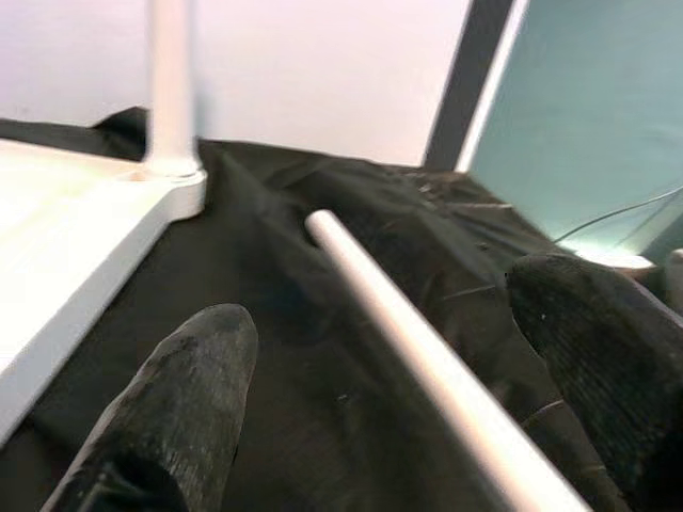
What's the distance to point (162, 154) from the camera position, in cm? About 33.1 cm
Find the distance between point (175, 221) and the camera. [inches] About 13.8 in
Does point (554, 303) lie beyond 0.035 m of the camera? Yes
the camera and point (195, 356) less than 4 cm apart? No
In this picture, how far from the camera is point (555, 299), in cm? About 8.2 cm
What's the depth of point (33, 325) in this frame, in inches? About 8.0 in
